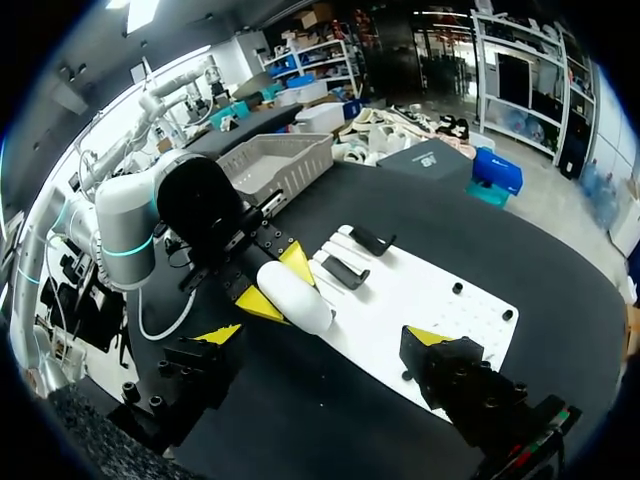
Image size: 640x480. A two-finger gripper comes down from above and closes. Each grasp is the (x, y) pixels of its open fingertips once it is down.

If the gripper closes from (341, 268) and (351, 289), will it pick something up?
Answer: No

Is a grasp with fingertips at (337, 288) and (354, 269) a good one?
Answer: Yes

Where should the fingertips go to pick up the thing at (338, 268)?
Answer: [[336, 291], [355, 266]]

